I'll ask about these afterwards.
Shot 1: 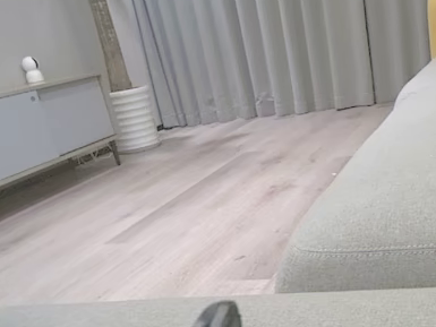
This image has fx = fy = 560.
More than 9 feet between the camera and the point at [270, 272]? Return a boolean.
False

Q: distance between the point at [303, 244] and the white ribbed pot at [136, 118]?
Around 10 feet.

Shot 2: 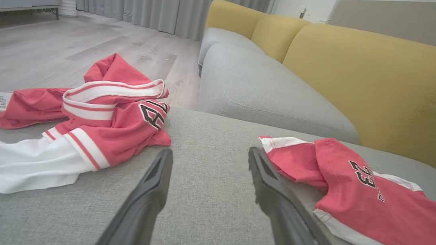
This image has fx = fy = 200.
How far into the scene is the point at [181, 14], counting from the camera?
Around 11 feet.

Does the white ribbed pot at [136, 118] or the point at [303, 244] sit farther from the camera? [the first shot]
The white ribbed pot at [136, 118].

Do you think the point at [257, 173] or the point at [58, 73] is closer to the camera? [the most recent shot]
The point at [257, 173].

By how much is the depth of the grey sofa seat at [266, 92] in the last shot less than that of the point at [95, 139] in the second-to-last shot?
9 feet.

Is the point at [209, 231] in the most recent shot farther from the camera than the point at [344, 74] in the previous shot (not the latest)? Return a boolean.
False

